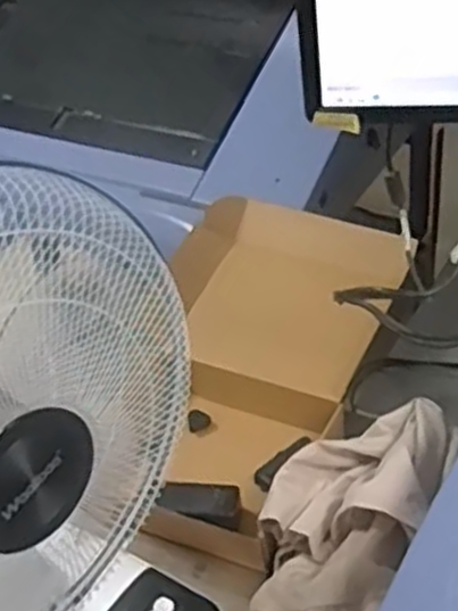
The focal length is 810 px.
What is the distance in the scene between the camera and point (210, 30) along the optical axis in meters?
1.70

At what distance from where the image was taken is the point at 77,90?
5.772ft

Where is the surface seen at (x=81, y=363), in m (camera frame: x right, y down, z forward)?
(-0.147, 0.061, 0.838)

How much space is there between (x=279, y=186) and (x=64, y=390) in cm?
73.8

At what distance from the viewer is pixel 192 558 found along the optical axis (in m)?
1.07

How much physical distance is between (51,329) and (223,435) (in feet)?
1.64

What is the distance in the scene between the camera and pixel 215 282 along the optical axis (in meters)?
1.42

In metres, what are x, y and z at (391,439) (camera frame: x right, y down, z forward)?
(0.214, 0.178, 1.037)

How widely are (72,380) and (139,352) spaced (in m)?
0.07

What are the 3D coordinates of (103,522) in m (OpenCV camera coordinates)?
(-0.133, 0.235, 0.876)

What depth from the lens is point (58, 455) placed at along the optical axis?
704 mm

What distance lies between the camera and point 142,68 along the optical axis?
171.7 cm

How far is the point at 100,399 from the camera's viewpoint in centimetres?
85.9

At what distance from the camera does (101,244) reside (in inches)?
31.56

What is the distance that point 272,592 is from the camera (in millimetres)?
940

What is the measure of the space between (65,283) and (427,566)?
43.3 centimetres
